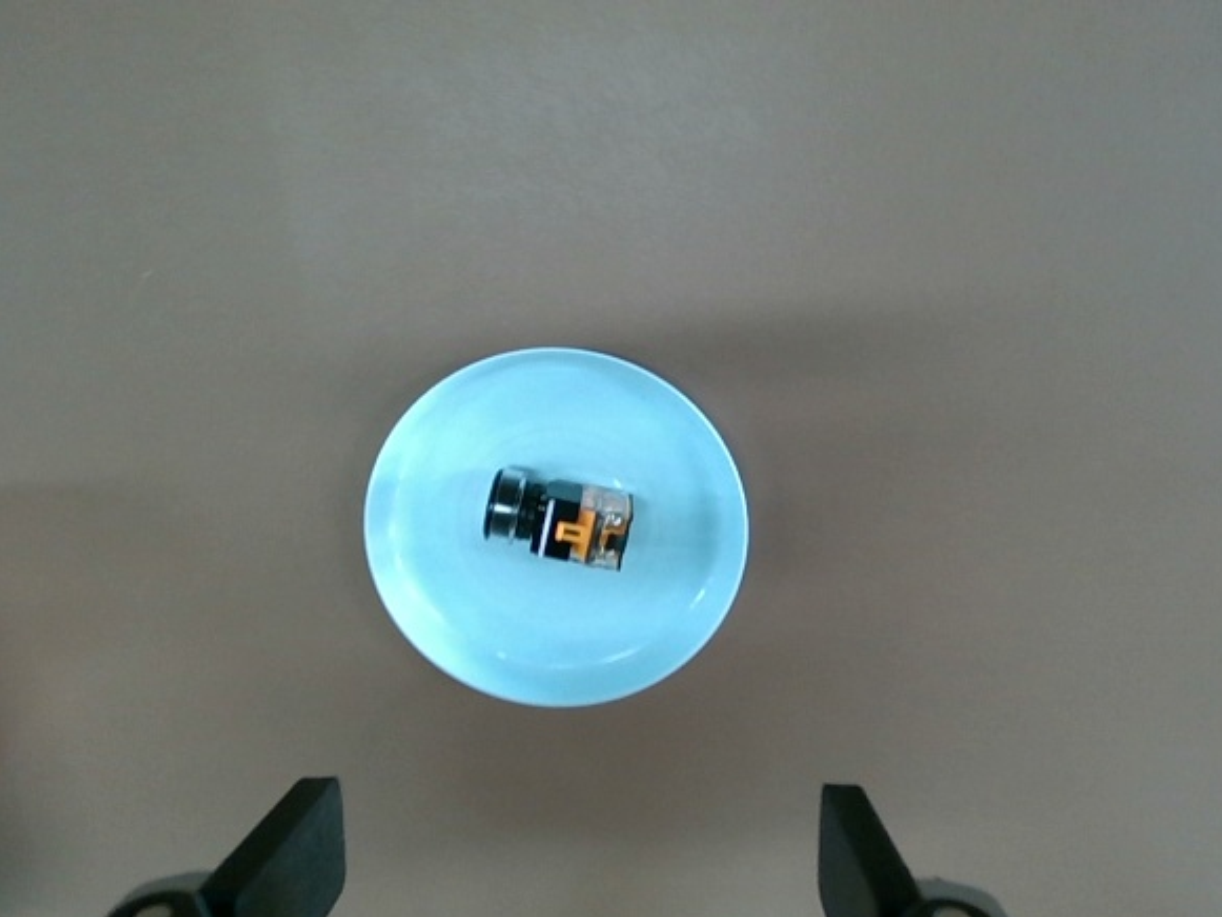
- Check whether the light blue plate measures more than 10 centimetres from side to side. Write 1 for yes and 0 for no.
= 1
